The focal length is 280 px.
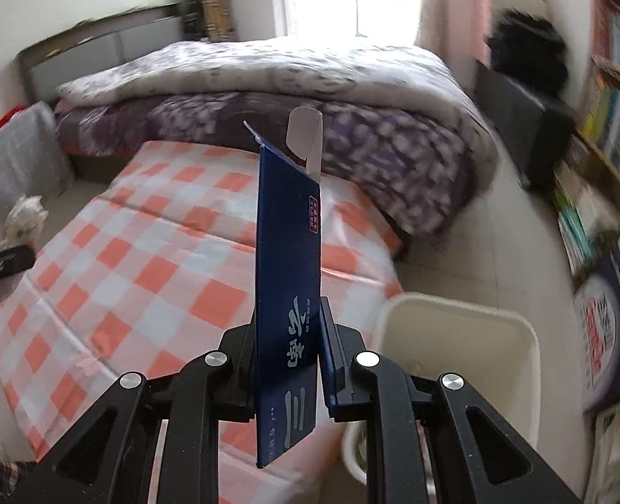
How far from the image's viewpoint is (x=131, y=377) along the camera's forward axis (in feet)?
0.198

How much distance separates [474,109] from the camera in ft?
1.676

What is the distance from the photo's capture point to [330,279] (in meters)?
0.344

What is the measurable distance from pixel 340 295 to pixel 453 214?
1.094 feet

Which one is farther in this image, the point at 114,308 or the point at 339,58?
the point at 339,58

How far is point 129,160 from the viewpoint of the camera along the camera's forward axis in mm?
840

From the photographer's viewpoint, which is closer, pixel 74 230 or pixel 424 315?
pixel 424 315

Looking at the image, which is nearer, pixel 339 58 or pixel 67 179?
pixel 339 58

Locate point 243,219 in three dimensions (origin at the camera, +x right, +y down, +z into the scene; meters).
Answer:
(-0.100, -0.050, 0.417)

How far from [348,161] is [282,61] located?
342mm

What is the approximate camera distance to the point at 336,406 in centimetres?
6.7

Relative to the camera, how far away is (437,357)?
0.339 metres

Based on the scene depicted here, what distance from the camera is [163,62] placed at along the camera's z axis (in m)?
1.249

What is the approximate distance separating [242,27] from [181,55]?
1.148 metres

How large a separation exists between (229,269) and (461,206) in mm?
473

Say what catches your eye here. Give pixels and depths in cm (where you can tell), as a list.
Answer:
- tissue wad [23,221]
- cream waste bin [466,317]: 30.8 cm
- flat blue carton [289,285]: 8.8 cm

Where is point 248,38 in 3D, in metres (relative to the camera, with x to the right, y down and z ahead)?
(-0.580, -2.099, 2.136)

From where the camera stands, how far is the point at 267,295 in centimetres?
7.8
